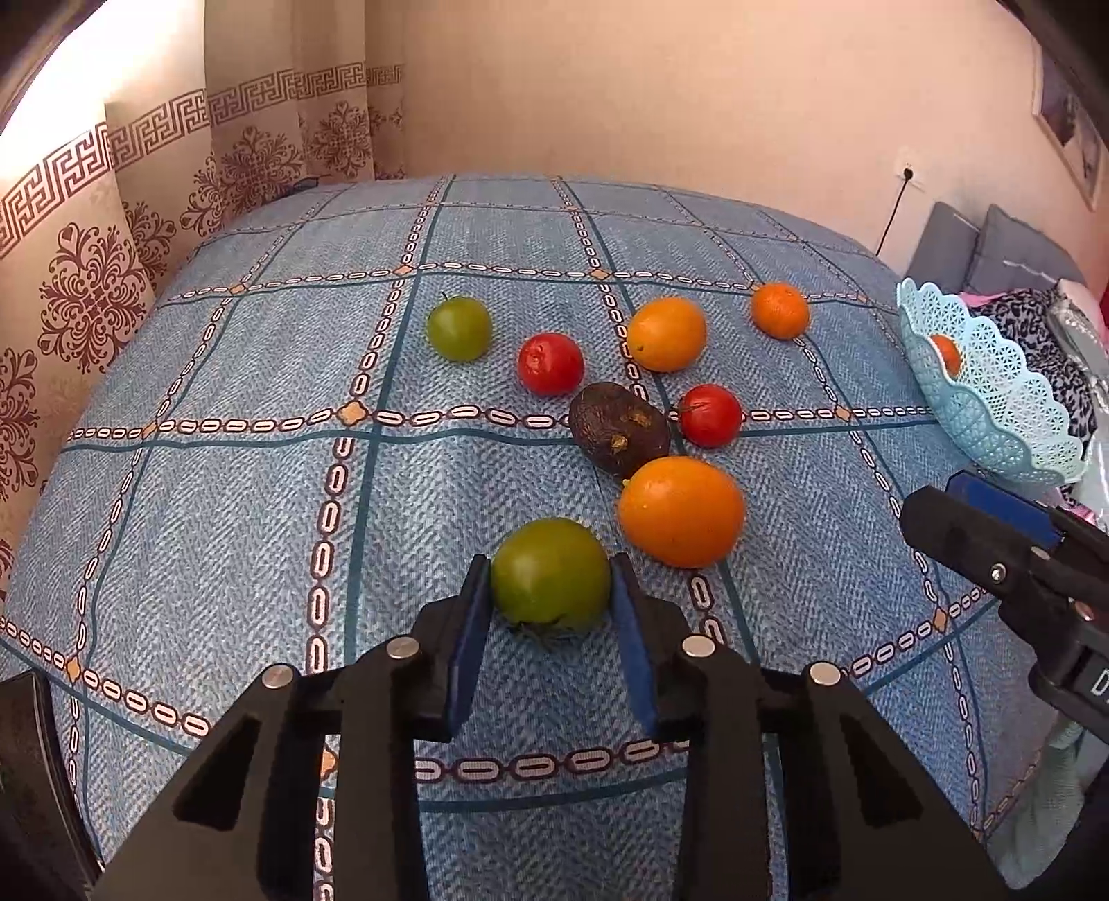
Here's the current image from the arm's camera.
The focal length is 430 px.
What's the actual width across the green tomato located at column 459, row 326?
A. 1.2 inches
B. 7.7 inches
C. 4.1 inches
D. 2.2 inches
A. 1.2 inches

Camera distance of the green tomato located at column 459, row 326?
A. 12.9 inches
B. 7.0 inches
B. 7.0 inches

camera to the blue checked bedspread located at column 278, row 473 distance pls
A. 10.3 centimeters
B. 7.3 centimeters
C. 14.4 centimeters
C. 14.4 centimeters

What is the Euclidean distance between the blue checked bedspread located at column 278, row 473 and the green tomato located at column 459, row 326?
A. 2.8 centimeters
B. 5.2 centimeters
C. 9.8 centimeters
C. 9.8 centimeters

